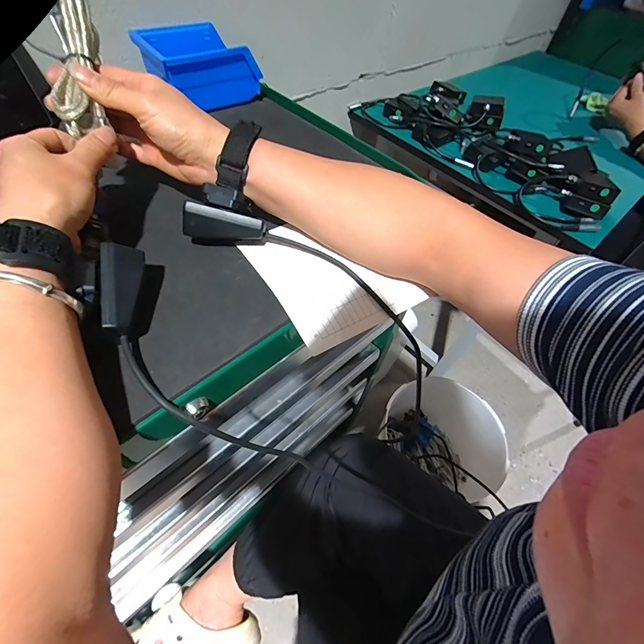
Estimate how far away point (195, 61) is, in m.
0.444
